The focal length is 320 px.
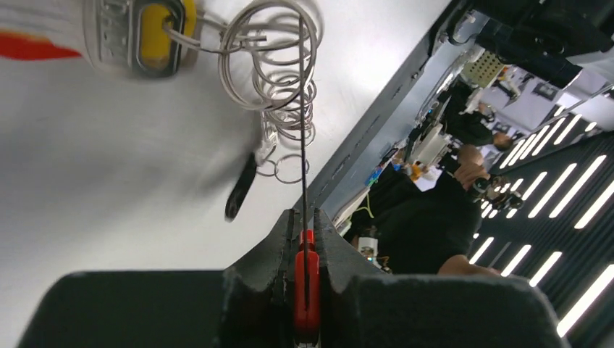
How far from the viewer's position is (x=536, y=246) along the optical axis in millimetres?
3362

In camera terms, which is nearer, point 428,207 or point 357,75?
point 357,75

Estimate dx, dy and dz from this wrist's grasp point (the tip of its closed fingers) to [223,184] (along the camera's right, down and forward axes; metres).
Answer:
(-0.055, -0.013, 0.052)

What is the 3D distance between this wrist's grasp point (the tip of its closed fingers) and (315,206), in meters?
0.310

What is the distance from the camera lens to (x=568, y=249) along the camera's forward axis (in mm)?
3048

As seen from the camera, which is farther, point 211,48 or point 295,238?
point 211,48

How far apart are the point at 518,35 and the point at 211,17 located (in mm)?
414

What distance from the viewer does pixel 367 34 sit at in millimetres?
231

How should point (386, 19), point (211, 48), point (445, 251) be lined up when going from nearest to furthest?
point (211, 48) → point (386, 19) → point (445, 251)

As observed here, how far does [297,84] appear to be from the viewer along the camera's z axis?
179mm

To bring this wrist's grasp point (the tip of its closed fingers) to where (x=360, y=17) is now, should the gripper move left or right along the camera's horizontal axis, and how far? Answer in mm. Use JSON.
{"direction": "right", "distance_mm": 34}

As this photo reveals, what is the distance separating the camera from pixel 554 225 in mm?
3353

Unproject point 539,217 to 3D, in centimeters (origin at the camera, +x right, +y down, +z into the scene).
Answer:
(259.2, 46.5, 352.3)

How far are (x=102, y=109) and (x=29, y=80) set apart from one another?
0.022m

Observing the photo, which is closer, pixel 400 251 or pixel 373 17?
pixel 373 17

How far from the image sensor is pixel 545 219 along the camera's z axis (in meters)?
3.456

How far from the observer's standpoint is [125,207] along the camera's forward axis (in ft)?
0.466

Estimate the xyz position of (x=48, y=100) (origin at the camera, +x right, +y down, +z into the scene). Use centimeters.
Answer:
(-7.5, -2.2, 8.9)

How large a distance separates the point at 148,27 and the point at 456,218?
1.279 meters

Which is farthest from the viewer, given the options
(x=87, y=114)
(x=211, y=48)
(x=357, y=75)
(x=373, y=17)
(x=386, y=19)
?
(x=357, y=75)

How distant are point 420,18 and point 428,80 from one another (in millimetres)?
271

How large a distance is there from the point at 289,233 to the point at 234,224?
6.34 inches

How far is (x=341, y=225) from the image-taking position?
0.792 m

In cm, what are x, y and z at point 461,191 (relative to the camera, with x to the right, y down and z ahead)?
(56.8, 5.6, 118.3)

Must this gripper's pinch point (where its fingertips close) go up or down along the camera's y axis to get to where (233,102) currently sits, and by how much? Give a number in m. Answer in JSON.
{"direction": "up", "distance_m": 0.055}

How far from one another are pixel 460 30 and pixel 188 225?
1.469 feet

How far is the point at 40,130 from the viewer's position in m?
0.093
